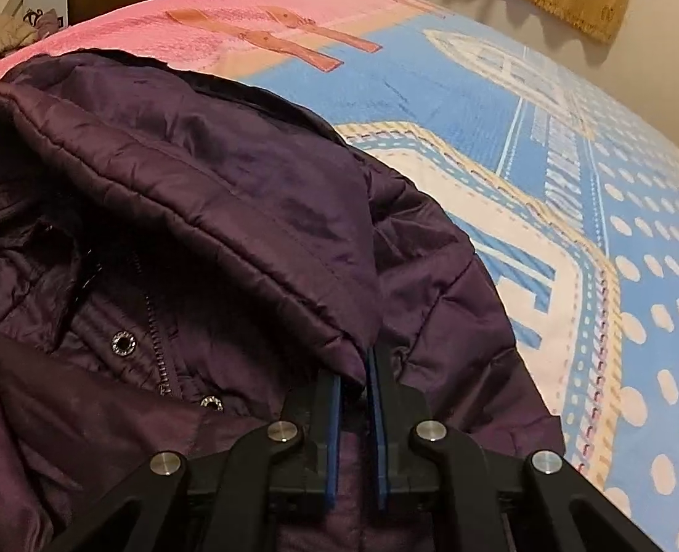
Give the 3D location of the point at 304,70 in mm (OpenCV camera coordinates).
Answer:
(-36, -207, 343)

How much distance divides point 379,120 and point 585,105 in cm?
54.4

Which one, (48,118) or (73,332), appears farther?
(73,332)

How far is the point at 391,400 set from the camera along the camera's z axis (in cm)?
8.9

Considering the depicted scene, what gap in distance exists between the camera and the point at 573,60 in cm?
123.1

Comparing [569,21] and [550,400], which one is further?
[569,21]

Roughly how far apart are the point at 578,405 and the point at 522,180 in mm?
205

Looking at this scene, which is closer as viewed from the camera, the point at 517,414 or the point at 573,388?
the point at 517,414

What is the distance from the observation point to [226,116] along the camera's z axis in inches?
5.83

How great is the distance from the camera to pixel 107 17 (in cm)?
37.9

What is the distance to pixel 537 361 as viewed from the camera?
19.0 centimetres

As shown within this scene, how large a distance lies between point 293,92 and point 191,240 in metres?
0.253

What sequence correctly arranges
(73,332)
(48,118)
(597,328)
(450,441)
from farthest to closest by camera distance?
(597,328)
(73,332)
(48,118)
(450,441)

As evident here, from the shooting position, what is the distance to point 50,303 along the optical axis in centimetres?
14.2

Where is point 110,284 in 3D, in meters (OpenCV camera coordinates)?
(-0.102, 0.005, 0.148)

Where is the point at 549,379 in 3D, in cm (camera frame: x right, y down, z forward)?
(11.7, 5.9, 18.4)

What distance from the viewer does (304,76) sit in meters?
0.331

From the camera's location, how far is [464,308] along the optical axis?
0.532ft

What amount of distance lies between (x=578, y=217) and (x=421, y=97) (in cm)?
19.8

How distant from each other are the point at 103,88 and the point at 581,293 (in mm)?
316

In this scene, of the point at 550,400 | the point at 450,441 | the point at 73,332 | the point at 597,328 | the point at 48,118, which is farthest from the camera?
the point at 597,328

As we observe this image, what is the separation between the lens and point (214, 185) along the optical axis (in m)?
0.112

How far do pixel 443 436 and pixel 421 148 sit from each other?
257 millimetres
